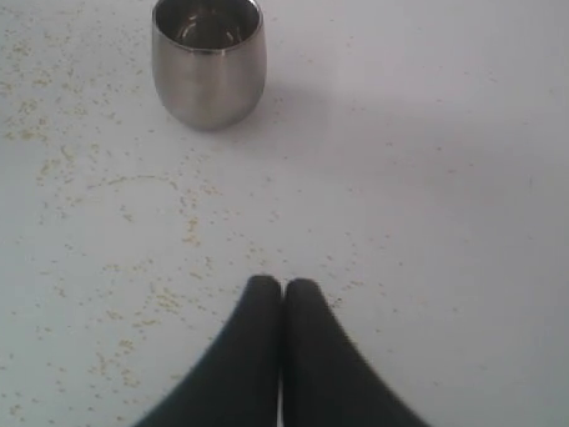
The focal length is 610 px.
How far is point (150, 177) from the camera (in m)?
0.386
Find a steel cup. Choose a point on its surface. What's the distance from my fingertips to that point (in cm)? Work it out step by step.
Where the fingertips would meet: pixel (280, 322), depth ≈ 12.0 cm
Steel cup: pixel (207, 55), depth ≈ 35.6 cm
Forward = object depth − fingertip depth = 35.6 − 12.0 = 23.6 cm
Right of the fingertips ≈ -4.3 cm
Down from the fingertips ≈ -9.2 cm
Distance = √(forward² + right² + down²) = √(23.6² + (-4.3)² + (-9.2)²) = 25.7 cm
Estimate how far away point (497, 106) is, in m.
0.444
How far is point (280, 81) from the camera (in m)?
0.448
